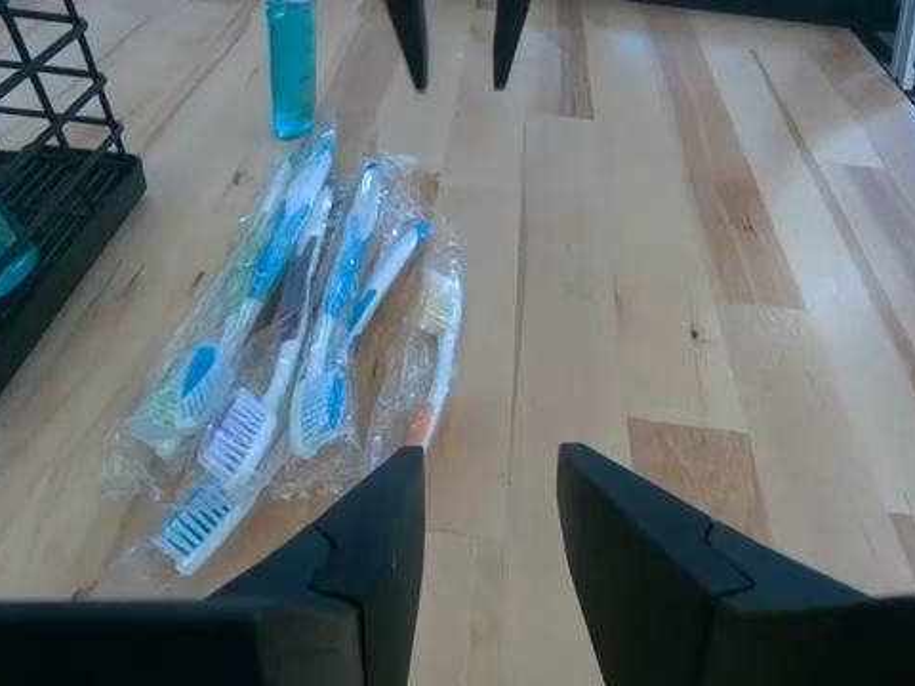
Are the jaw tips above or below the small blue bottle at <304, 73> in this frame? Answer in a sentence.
In the frame, the jaw tips are below the small blue bottle at <304, 73>.

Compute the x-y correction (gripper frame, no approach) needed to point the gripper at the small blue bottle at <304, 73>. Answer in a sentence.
You'd move 8.2 cm left and 8.1 cm up.

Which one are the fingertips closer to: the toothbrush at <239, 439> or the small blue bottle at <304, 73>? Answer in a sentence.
The toothbrush is the closer one.

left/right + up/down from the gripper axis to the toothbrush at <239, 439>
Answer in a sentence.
Shift 7.0 cm left and 3.2 cm down.

